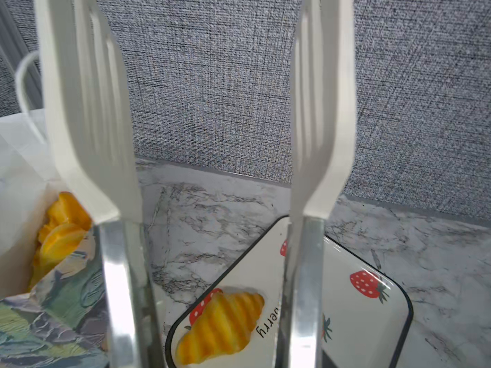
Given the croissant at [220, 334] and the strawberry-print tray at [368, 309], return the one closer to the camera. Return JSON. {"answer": "croissant"}
